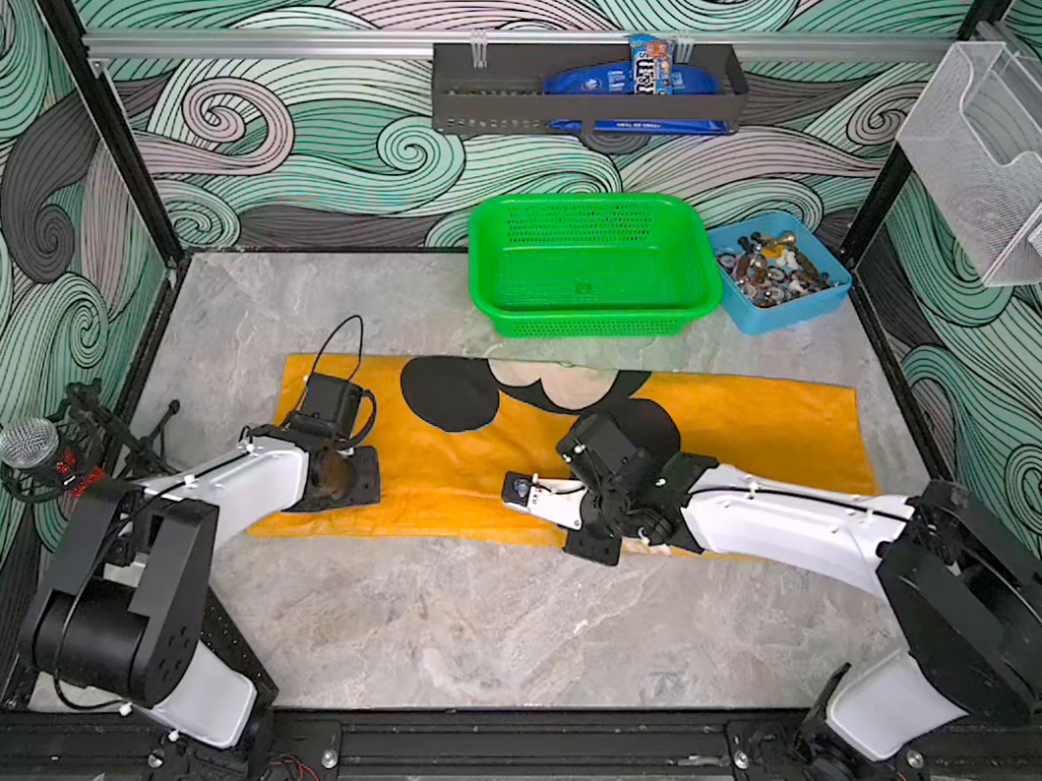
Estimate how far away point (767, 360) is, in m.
1.09
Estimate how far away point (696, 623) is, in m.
0.84
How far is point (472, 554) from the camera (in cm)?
89.7
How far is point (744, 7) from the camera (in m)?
0.95
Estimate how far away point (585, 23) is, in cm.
97.2
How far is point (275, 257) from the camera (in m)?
1.23
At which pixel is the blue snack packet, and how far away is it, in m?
(652, 67), 0.915 m
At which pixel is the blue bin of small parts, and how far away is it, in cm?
(775, 271), 119.9 cm
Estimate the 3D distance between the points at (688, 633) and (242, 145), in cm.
92.9
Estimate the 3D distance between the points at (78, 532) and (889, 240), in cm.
119.6
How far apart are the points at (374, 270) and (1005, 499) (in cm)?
95.7
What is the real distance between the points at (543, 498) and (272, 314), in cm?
58.0
